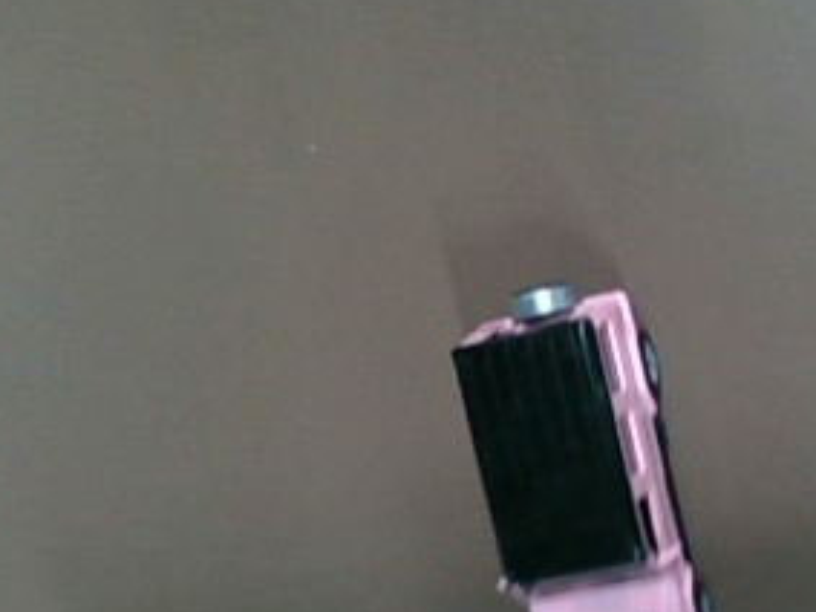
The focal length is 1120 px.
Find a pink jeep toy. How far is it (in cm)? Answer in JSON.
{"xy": [560, 379], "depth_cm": 31.3}
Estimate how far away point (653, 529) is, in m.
0.323
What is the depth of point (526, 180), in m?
0.352
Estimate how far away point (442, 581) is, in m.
0.377
